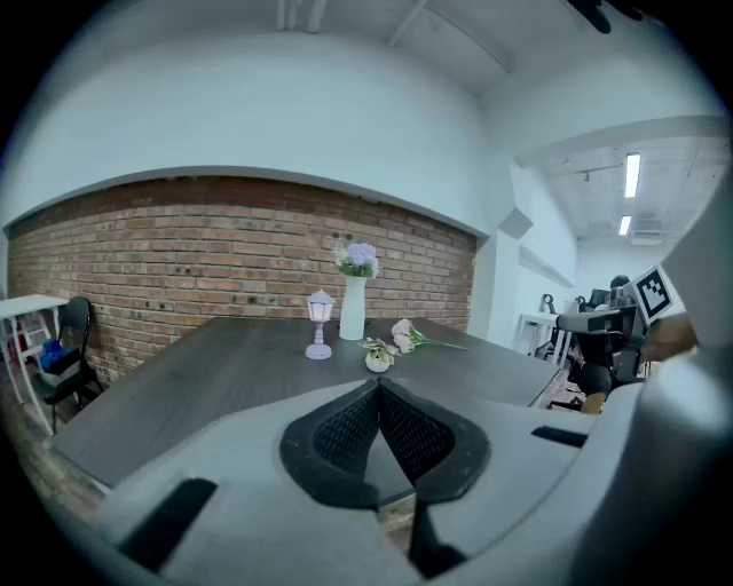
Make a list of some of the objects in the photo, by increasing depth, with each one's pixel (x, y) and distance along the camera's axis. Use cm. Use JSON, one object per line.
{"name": "purple lantern lamp", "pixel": [320, 303], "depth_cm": 43.7}
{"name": "purple flower bouquet", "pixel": [359, 260], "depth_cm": 52.2}
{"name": "pale pink artificial flower", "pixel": [403, 342], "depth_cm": 56.7}
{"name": "pale pink artificial flower", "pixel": [403, 327], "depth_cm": 61.6}
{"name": "white vase", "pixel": [353, 310], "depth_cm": 62.5}

